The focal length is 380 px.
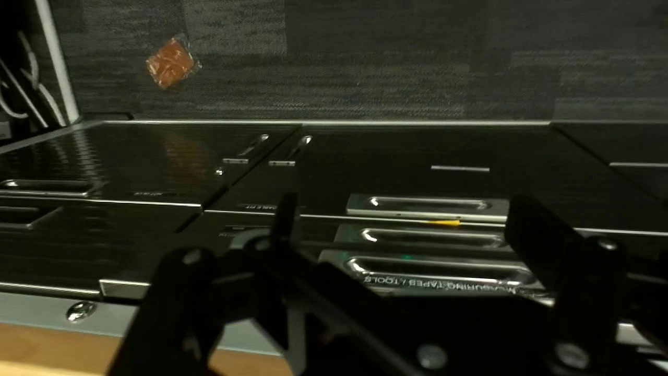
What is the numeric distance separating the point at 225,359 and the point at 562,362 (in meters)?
0.253

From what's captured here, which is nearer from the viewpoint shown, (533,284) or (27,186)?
(533,284)

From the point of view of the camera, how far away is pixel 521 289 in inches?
13.27

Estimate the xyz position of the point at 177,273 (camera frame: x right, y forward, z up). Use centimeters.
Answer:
(-4.1, 9.9, -2.2)

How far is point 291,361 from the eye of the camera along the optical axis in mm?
104

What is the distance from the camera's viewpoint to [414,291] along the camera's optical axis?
0.341 meters

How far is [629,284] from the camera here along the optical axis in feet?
0.368

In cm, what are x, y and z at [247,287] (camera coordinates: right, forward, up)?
(-2.6, 11.4, -2.9)

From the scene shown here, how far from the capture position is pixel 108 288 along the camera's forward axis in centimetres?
36.4

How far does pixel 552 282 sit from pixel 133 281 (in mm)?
357

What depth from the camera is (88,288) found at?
360 mm

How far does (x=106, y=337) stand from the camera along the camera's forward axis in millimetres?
298

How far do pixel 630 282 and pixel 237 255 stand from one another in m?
0.116

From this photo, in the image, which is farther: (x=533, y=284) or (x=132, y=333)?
(x=533, y=284)

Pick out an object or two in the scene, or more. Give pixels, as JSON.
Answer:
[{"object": "silver handle", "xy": [443, 269]}, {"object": "floor", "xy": [365, 78]}]

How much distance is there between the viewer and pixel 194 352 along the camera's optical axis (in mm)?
79

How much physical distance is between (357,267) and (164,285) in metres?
0.295

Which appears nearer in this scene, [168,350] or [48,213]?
[168,350]
